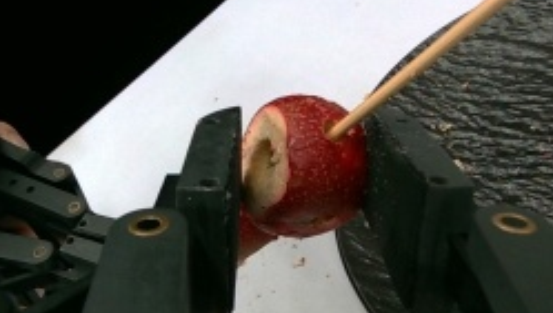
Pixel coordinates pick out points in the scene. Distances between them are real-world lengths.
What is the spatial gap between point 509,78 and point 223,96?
0.230 m

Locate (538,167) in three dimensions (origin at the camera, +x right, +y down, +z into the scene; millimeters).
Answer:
(105, 4, 197)

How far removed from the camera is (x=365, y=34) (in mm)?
339

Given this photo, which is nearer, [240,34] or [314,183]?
[314,183]

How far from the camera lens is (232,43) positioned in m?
0.450

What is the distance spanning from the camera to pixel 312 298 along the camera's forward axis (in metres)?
0.232

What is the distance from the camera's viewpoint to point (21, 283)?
7.16 inches

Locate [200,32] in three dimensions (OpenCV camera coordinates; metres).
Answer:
(-0.082, -0.135, 0.515)

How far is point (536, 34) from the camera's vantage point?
0.231 metres

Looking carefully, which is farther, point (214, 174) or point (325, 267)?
point (325, 267)

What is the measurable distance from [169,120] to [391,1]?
21.1cm

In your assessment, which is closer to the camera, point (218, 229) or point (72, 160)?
point (218, 229)

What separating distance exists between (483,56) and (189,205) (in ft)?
0.693

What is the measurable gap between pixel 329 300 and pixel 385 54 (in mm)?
165

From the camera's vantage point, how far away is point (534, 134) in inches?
8.13

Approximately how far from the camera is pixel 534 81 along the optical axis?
22.1 centimetres

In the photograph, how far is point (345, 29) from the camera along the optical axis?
0.356 meters

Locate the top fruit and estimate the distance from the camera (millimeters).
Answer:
(307, 169), 94 millimeters
